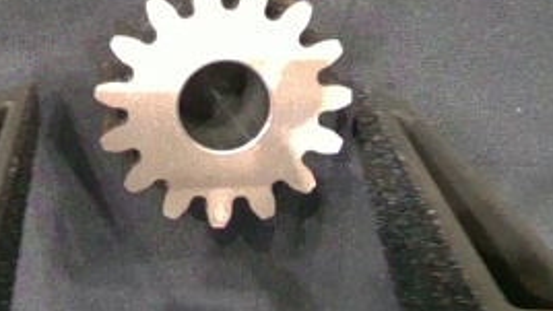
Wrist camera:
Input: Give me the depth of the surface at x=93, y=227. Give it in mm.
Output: 136 millimeters
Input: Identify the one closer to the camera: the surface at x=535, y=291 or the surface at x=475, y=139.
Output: the surface at x=535, y=291
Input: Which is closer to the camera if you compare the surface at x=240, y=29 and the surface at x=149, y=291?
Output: the surface at x=240, y=29
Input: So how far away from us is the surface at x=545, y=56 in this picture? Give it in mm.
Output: 149 millimeters
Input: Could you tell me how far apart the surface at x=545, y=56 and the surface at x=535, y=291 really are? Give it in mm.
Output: 72 millimeters
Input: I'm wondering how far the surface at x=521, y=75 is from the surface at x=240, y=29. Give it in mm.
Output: 70 millimeters
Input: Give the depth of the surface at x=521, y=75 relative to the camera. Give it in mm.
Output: 149 millimeters
